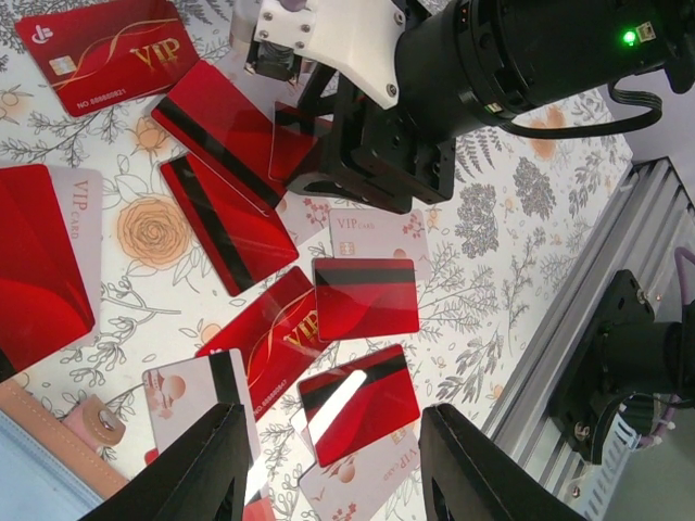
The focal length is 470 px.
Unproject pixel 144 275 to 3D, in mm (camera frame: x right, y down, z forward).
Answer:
(-109, 8, 247)

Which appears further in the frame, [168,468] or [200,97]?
[200,97]

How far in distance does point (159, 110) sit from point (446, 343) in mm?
254

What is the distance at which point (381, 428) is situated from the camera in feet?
1.031

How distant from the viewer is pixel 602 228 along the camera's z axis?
51.1 cm

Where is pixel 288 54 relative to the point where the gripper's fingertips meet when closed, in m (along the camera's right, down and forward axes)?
(-0.023, -0.121, 0.101)

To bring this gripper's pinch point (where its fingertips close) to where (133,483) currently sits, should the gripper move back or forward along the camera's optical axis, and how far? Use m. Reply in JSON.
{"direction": "back", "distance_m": 0.035}

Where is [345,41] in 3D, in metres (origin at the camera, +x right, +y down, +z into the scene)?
(-0.001, -0.091, 0.196)

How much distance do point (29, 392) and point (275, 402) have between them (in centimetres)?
12.6

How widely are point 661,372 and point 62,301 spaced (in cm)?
44.0

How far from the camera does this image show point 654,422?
0.477 meters

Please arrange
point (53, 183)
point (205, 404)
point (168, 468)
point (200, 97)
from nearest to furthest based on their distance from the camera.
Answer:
1. point (168, 468)
2. point (53, 183)
3. point (205, 404)
4. point (200, 97)

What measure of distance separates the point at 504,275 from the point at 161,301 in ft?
0.934

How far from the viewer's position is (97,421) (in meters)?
0.222

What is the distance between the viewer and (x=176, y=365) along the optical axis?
247 mm

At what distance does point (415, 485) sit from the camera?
323mm

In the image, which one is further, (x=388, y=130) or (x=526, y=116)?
(x=526, y=116)

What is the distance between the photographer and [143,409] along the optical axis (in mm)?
236

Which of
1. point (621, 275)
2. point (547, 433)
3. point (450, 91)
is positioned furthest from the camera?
point (621, 275)

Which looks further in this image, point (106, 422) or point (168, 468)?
point (106, 422)

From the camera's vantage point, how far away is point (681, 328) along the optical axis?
0.406 meters

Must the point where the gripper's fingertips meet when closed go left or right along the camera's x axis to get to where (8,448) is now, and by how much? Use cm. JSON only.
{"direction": "left", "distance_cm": 14.5}

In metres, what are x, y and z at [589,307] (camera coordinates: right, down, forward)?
(0.231, 0.045, 0.458)

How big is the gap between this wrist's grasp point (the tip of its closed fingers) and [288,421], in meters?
0.197

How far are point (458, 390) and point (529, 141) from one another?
0.253 metres

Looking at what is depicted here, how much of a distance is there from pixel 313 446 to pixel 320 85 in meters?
0.220

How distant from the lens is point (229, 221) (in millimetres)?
277
